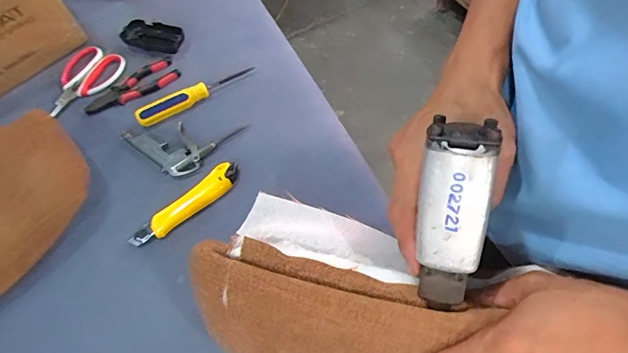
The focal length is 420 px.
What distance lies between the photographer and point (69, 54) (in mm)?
741

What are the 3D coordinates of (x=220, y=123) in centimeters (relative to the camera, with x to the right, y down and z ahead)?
(-14.1, -8.1, 63.3)

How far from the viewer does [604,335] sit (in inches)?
9.35

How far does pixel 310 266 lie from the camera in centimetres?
31.7

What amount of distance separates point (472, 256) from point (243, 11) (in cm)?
66.5

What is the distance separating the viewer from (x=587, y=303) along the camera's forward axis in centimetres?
24.8

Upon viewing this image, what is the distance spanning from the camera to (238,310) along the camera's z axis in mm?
344

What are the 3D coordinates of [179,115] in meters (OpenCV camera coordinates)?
(-0.209, -0.095, 0.652)

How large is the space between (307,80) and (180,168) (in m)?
0.246

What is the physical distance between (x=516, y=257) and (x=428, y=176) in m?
0.131

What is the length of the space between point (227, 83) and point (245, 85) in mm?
30

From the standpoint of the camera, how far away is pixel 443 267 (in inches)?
10.39

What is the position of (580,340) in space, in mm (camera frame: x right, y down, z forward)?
(154, 95, 242)

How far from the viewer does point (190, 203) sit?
56.8cm

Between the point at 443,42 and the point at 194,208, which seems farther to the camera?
the point at 443,42

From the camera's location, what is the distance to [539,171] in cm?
27.9

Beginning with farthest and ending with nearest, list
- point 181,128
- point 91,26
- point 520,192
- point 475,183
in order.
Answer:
point 91,26 → point 181,128 → point 520,192 → point 475,183

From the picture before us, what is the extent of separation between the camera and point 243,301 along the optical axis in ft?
1.094

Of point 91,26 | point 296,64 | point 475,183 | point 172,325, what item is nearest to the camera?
point 475,183

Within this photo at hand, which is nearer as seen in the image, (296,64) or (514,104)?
(514,104)

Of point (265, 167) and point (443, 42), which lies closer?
point (265, 167)

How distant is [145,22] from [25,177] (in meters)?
0.368

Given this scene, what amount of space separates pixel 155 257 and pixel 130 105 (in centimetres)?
27.5
